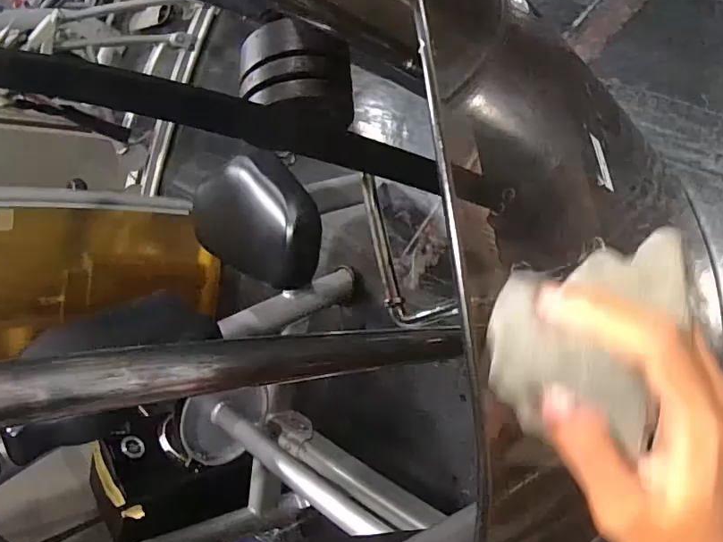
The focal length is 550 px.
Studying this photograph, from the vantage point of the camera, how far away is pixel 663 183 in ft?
2.974

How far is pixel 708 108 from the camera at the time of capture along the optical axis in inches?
33.75

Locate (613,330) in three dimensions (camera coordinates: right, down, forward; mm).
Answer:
(80, 18, 161)

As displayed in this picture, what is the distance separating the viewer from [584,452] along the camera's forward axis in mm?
172

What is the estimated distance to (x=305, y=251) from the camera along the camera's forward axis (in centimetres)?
103.5

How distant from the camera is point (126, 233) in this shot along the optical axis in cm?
206.5

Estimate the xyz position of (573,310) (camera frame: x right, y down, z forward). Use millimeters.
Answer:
(68, 12, 167)

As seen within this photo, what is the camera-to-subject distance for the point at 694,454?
16.0 centimetres

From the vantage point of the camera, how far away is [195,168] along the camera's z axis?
2079 millimetres

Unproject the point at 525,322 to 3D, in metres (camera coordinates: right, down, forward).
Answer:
(0.052, 0.016, 0.167)

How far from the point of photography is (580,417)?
0.172 m

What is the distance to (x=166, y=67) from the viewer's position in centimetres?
216.7
